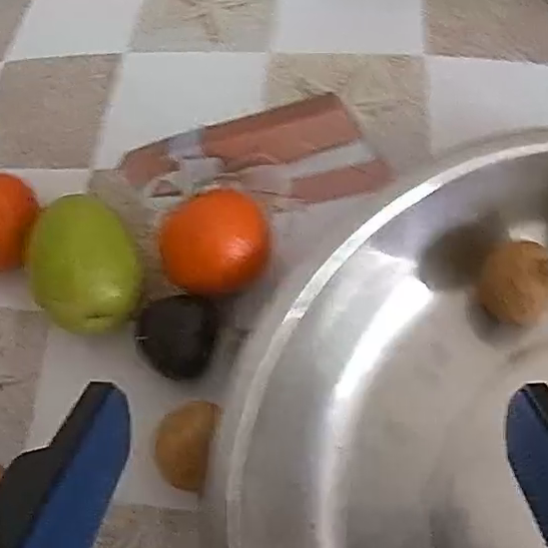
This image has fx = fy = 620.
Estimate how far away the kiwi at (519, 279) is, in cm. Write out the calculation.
Actual size: about 2.7 cm
Edges: (508, 327), (529, 240)
Apparent size = sqrt((529 - 508)^2 + (327 - 240)^2) = 89 px
Depth = focal length * actual size / apparent size = 620 * 2.7 / 89 = 18.8 cm
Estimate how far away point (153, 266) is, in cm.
21.0
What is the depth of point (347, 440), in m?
0.176
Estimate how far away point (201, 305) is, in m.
0.185
